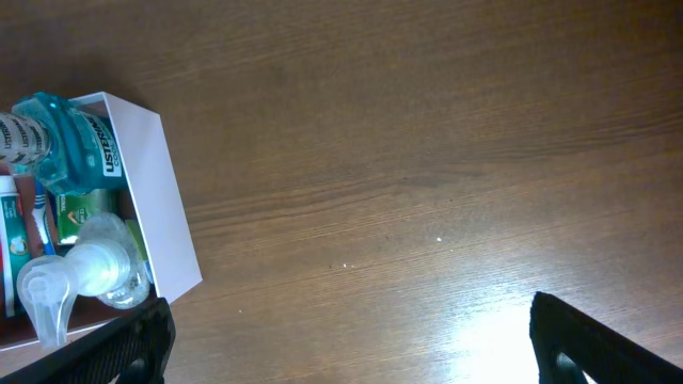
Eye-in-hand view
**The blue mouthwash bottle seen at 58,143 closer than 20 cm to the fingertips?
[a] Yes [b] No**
b

